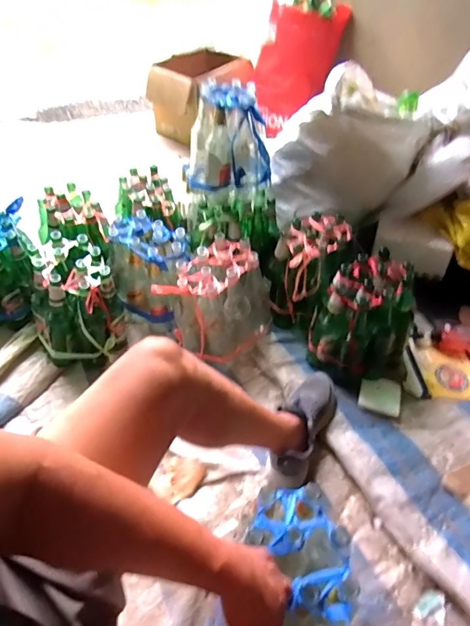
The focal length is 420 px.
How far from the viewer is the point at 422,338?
45.95 inches

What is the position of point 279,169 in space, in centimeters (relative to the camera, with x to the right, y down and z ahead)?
(13.6, -43.2, 126.3)

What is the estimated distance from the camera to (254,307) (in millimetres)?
1046

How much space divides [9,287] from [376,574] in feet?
3.455

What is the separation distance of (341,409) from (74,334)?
0.669 metres

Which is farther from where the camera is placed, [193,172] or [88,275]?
[193,172]

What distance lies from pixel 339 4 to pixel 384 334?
5.038 ft

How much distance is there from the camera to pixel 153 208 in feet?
3.971

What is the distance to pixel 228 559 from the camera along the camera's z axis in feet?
1.454

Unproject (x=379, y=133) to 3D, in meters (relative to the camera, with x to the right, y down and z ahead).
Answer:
(0.389, -0.485, 1.132)

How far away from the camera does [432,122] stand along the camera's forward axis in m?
1.238

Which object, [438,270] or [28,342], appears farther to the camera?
[438,270]

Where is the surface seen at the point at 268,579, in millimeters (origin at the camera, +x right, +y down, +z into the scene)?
(38, 310, 486)

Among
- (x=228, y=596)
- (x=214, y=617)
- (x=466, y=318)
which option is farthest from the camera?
(x=466, y=318)

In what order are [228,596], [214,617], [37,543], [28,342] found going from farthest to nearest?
[28,342] → [214,617] → [228,596] → [37,543]

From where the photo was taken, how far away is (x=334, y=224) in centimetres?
115.1

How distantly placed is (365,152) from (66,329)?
923 mm

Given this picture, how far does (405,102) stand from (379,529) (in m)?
1.247

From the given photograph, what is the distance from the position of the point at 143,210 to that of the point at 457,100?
3.048ft

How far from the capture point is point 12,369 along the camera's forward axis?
1.032m

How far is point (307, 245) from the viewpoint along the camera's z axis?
1071 mm

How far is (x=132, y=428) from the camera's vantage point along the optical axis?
51.4 centimetres

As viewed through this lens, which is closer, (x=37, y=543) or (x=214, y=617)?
(x=37, y=543)
